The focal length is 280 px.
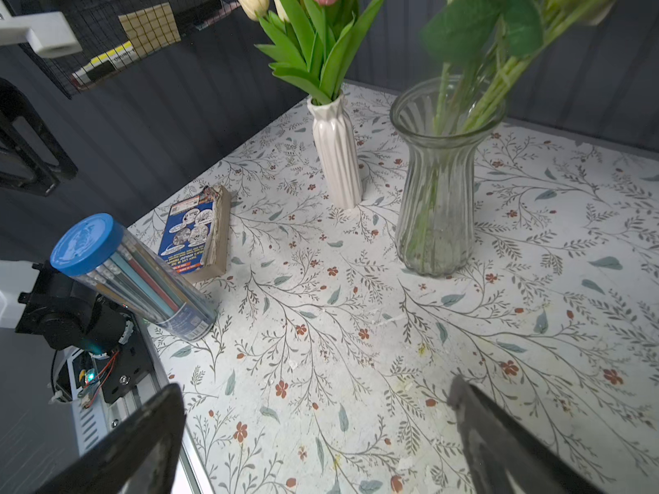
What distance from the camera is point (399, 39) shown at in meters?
0.610

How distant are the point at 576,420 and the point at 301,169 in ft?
1.775

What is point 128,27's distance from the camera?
15.36 inches

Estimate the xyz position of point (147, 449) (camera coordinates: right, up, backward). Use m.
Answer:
(-0.050, -0.052, -0.076)

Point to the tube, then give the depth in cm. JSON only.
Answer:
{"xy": [140, 283], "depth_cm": 30.0}

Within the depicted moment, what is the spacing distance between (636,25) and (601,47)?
3.7cm

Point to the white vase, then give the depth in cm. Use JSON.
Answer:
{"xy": [337, 162], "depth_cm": 42.2}

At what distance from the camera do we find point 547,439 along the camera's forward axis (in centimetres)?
27.2

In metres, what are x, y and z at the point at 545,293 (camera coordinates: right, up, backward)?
(0.264, -0.053, -0.346)

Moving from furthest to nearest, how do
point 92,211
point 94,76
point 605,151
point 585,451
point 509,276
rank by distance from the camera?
point 92,211
point 605,151
point 94,76
point 509,276
point 585,451

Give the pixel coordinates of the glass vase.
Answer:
(439, 180)

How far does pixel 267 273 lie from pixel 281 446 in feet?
0.745

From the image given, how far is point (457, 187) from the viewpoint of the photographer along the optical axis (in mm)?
275

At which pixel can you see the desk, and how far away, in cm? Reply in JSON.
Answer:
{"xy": [367, 343], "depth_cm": 36.1}

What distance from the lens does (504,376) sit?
30.8cm

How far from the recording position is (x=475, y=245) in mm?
404

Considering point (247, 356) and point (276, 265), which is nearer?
point (247, 356)

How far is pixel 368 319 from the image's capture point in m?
0.377

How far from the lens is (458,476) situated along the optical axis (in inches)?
10.69

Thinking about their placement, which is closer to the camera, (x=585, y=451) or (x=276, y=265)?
(x=585, y=451)

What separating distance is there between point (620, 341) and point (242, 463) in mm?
430
